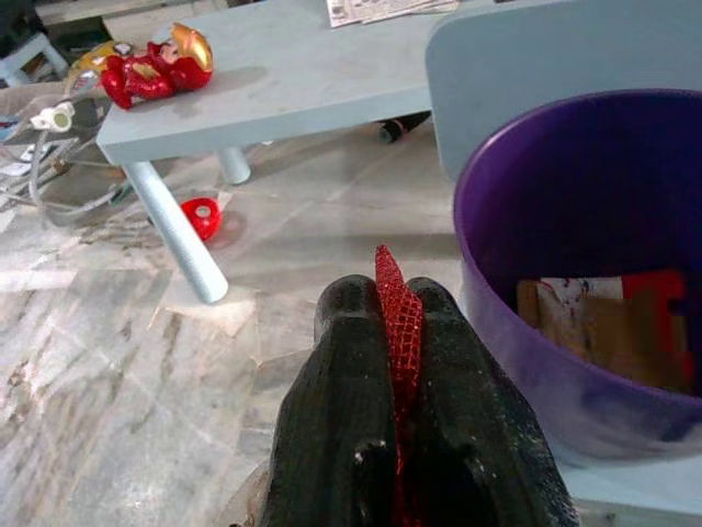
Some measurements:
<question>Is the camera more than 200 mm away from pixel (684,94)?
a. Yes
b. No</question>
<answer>a. Yes</answer>
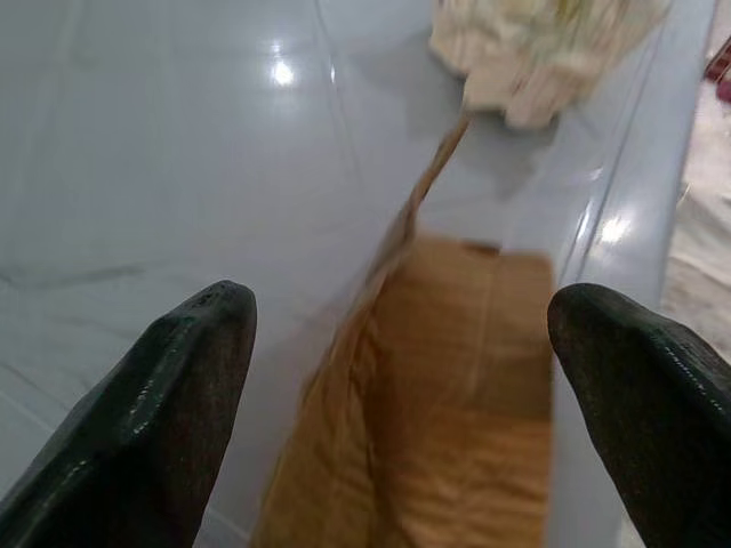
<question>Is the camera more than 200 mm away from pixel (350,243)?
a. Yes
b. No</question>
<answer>b. No</answer>
